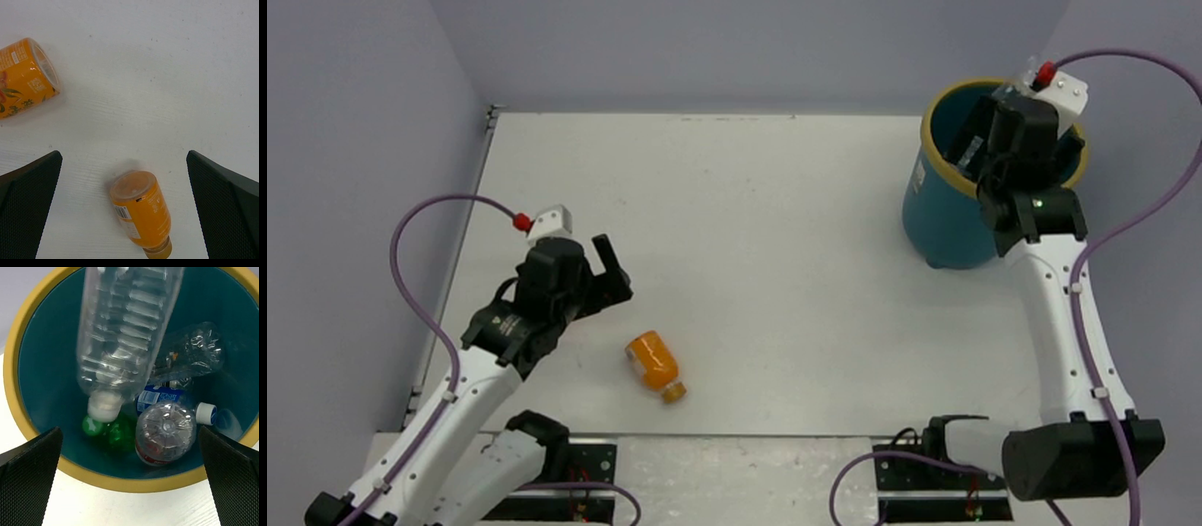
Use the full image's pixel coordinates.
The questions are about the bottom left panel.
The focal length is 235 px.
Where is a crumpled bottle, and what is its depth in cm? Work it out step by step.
Pixel: (194, 351)
Opposite edges: (173, 333), (191, 378)
Apparent size = √((191 − 173)² + (378 − 333)²) = 48 px
Actual size ≈ 6.6 cm
Depth = focal length × actual size / apparent size = 235 × 6.6 / 48 = 32.3 cm
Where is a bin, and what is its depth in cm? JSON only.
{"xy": [12, 377], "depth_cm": 20.5}
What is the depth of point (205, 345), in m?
0.288
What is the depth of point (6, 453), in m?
0.100
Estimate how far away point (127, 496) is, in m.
0.423
